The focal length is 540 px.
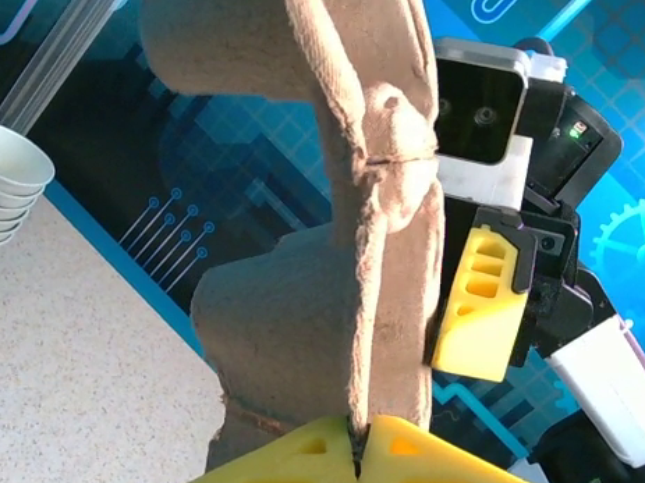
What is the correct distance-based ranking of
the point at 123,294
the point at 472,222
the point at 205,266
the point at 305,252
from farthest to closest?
the point at 205,266 → the point at 123,294 → the point at 472,222 → the point at 305,252

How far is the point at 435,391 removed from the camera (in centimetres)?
81.5

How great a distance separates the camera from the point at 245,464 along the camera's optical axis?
0.073 metres

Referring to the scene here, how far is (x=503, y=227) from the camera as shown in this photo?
209 millimetres

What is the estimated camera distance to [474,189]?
0.240m

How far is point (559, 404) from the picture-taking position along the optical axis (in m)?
0.772

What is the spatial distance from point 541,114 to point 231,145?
65.8cm

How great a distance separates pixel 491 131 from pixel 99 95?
2.585 feet

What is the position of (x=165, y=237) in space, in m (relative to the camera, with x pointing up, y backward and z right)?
(0.006, -0.877, -0.250)

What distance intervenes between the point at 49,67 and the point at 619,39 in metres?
0.811

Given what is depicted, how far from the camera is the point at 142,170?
2.840ft

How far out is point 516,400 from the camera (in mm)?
789

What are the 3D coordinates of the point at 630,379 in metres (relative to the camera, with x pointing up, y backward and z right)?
(-0.101, -0.383, 0.226)

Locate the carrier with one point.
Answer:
[397,195]

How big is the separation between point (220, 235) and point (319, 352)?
767 millimetres

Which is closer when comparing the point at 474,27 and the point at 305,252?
the point at 305,252

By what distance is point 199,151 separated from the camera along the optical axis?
83.7 centimetres

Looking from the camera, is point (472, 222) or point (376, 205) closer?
point (376, 205)
